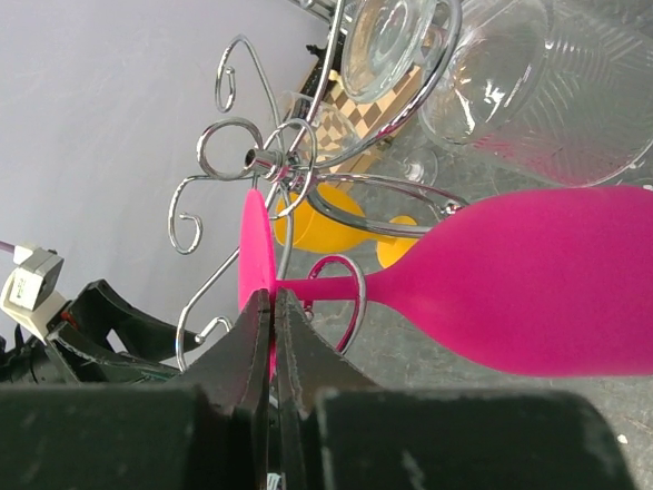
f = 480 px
Prompt: Depth estimate for the point at (288, 173), please.
A) 77.4 centimeters
B) 44.4 centimeters
C) 135.1 centimeters
D) 25.5 centimeters
Response: D) 25.5 centimeters

Prompt: How far would I have to move to get from the point at (631, 343) to the point at (448, 256) in a straight line?
A) 6.6 centimeters
B) 4.3 centimeters
Response: A) 6.6 centimeters

Prompt: Where along the depth axis is the point at (27, 118), counting from the camera?
A) 102.3 centimeters
B) 71.0 centimeters
Response: B) 71.0 centimeters

Prompt: Which is farther away in this picture, the point at (631, 343) or the point at (389, 256)?
A) the point at (631, 343)
B) the point at (389, 256)
Response: B) the point at (389, 256)

Prompt: the camera and the point at (448, 256) less than 40 centimeters apart?
A) No
B) Yes
Response: B) Yes

